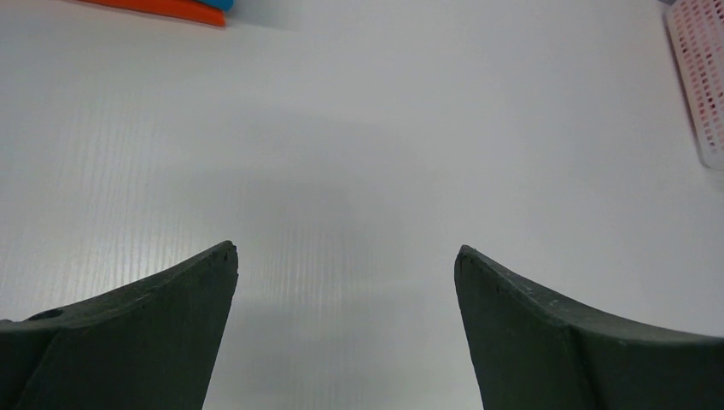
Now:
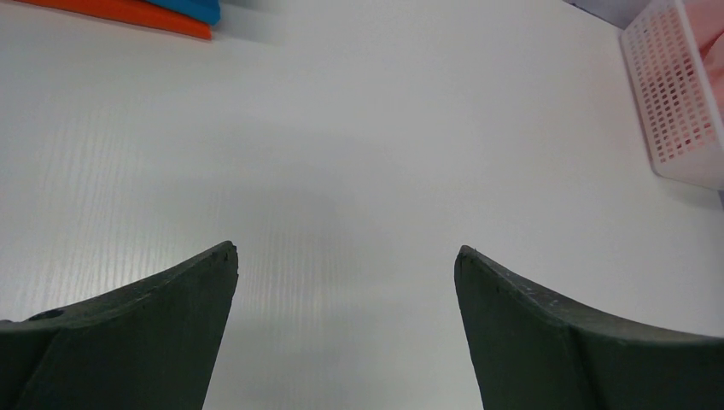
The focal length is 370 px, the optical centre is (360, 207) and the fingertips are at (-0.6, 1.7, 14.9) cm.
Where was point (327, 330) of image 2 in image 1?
[345, 325]
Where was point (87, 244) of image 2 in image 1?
[102, 242]
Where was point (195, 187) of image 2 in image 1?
[210, 180]
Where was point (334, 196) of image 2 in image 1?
[351, 187]
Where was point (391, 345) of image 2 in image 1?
[409, 340]
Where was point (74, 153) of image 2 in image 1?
[88, 147]
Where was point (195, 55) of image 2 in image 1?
[209, 42]
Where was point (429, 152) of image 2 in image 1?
[451, 142]
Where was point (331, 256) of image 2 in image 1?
[349, 249]
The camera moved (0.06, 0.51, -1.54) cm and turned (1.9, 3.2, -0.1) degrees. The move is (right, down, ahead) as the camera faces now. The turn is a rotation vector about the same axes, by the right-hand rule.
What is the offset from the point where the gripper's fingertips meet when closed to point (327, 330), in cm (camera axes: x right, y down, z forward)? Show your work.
In image 1: (345, 325)
Lens distortion: small
Corrected for the turn = (345, 325) rotated by (-1.9, -3.2, 0.1) degrees = (324, 339)
Shift in y = 339 - 330 = 9 px, too small to triangulate
Estimated depth ≈ 29.8 cm
Right of the camera = (x - centre x) * depth / focal length = (327 - 360) * 29.8 / 370 = -2.7 cm
Down from the camera = (y - centre y) * depth / focal length = (330 - 207) * 29.8 / 370 = 9.9 cm
Offset = (right, down, depth) - fingertips = (-2.7, 9.9, 29.8) - (-0.6, 1.7, 14.9) = (-2.1, 8.2, 14.9) cm
Between the fingers? no
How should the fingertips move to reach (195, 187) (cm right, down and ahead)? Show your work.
In image 1: (210, 180)
Lens distortion: small
Corrected for the turn = (210, 180) rotated by (-1.9, -3.2, 0.1) degrees = (186, 192)
Shift in x = 186 - 195 = -9 px, too small to triangulate
Estimated depth ≈ 28.6 cm
Right of the camera ≈ -12.9 cm
Down from the camera ≈ -1.5 cm
Offset = (right, down, depth) - fingertips = (-12.9, -1.5, 28.6) - (-0.6, 1.7, 14.9) = (-12.3, -3.2, 13.7) cm
Between the fingers? no
